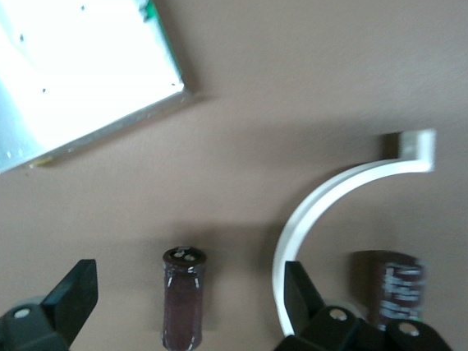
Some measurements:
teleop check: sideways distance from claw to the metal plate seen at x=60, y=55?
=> 0.078 metres to the left.
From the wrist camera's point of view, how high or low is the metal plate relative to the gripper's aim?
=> 0.120 metres up.
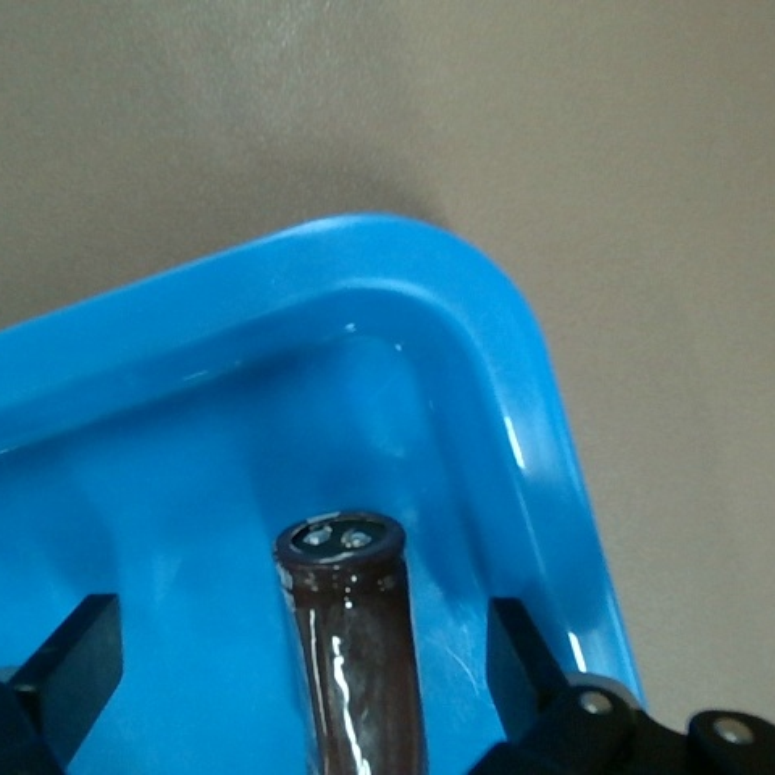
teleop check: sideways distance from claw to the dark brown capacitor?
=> 0.012 metres to the right.
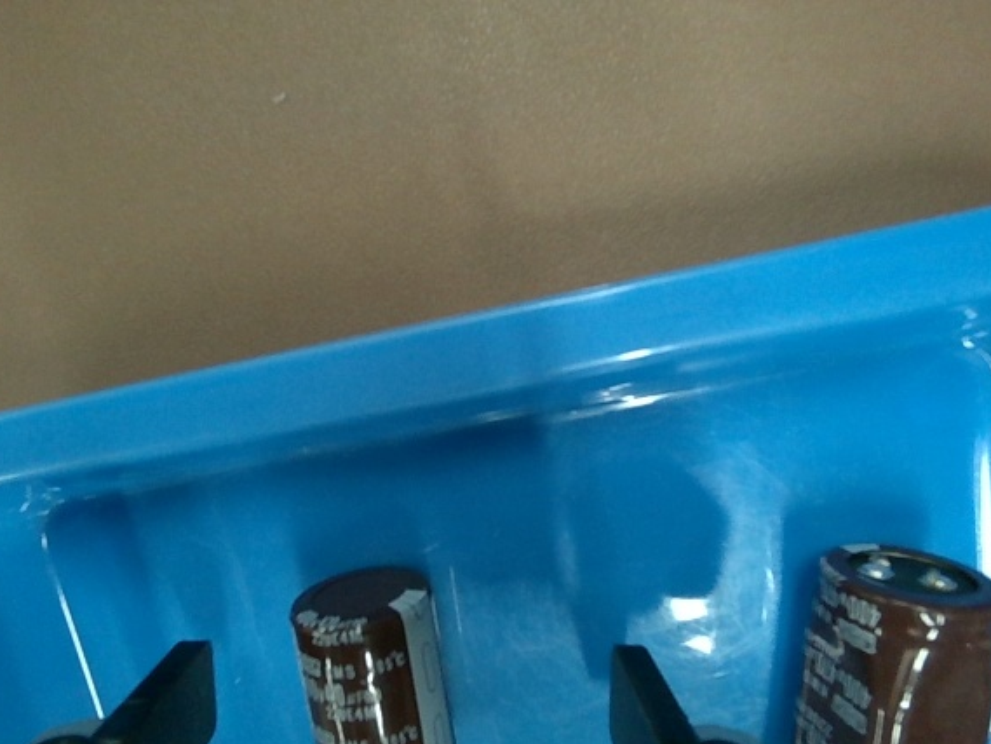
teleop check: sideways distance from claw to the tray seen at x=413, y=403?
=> 0.003 metres to the right.
